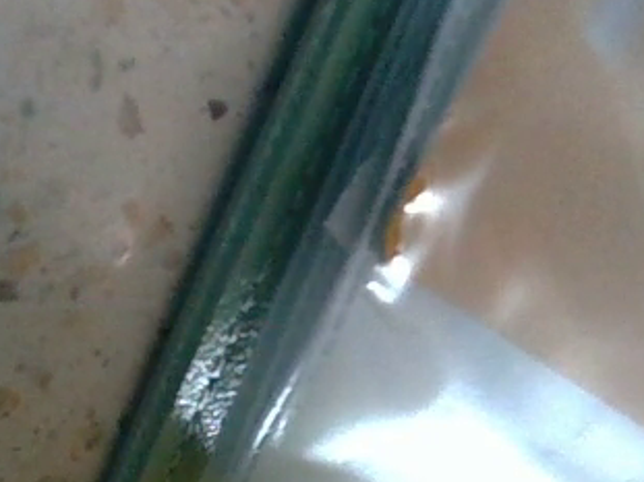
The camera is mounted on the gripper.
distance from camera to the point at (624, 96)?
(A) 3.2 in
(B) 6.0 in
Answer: A
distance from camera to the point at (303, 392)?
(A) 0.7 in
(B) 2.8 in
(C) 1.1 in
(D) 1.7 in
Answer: B
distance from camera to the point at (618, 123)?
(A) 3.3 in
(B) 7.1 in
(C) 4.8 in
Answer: A
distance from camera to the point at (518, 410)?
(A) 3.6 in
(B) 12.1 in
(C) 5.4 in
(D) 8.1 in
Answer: A
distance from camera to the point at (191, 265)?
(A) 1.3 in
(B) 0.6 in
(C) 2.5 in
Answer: C
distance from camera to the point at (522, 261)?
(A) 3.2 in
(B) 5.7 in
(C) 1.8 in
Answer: A
